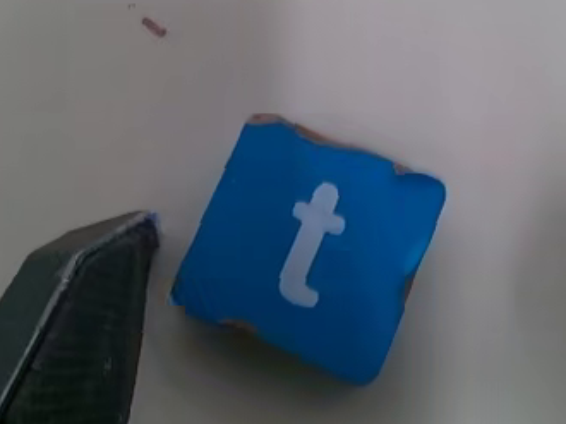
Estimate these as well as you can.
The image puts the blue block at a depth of 9.5 centimeters.
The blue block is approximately 3.0 centimeters in width.
